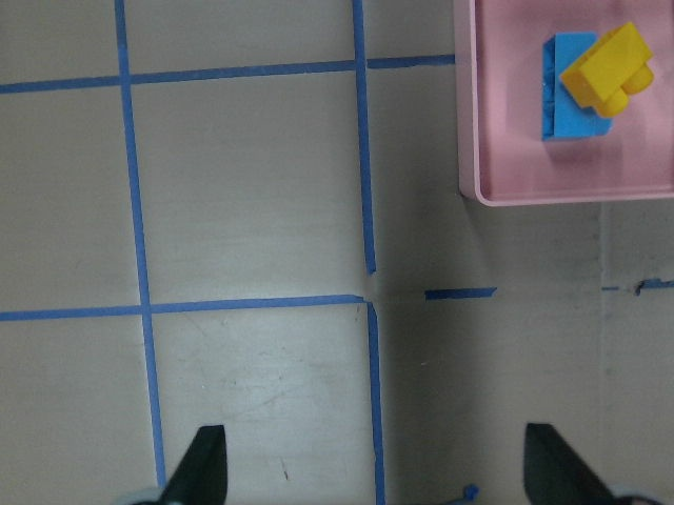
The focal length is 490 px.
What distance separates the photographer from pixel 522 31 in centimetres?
47.6

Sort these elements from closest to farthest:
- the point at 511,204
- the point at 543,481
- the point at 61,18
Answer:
the point at 543,481 < the point at 511,204 < the point at 61,18

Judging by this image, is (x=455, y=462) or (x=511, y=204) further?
(x=455, y=462)

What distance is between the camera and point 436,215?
1.635ft

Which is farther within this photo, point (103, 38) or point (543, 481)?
point (103, 38)

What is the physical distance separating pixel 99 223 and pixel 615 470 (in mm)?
607

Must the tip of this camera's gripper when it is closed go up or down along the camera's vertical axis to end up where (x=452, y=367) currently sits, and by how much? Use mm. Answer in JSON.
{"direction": "down", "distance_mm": 62}

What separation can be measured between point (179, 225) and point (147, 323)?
110mm

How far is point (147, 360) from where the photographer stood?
1.714ft

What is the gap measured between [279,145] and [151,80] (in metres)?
0.144

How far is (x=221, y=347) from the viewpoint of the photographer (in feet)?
1.702

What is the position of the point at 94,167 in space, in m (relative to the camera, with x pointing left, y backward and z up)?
(0.253, -0.502, 0.089)

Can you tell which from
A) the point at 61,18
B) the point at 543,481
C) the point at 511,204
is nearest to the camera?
the point at 543,481

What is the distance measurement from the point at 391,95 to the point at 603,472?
0.459 metres

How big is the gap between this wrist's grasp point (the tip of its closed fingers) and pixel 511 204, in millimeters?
288

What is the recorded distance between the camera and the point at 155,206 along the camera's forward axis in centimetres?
50.5

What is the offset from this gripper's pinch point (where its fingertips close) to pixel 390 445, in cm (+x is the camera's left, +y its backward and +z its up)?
(-4.2, -36.5, -14.8)

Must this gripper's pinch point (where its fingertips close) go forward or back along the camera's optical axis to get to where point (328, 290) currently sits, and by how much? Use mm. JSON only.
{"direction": "forward", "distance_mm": 349}

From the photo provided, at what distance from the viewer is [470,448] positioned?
523mm

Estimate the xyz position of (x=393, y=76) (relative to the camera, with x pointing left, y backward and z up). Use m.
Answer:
(-0.053, -0.485, 0.177)

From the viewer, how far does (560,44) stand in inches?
17.49

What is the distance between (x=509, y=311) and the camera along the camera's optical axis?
1.663ft

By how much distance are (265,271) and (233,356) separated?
3.84 inches

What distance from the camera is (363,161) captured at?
1.624 feet

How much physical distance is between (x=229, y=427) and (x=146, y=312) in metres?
0.152

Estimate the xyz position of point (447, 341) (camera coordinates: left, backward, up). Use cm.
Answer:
(-11.2, -51.2, -9.1)

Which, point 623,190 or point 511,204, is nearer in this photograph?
point 511,204
